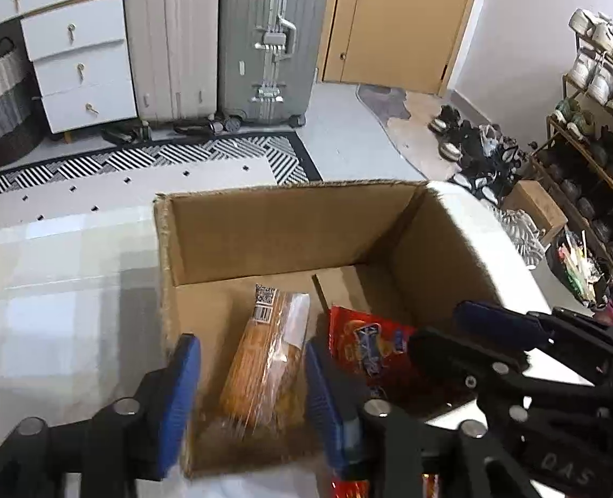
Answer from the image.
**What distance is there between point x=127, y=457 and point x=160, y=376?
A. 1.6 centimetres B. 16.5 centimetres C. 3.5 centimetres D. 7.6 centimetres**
C

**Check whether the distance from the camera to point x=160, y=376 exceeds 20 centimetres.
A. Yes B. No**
B

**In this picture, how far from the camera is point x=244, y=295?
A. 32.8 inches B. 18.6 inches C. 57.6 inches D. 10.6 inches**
D

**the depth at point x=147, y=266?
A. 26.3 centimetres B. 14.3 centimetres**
A

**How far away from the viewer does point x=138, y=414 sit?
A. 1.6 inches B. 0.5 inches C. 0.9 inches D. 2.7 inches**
D

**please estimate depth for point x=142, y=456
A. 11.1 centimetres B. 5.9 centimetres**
B

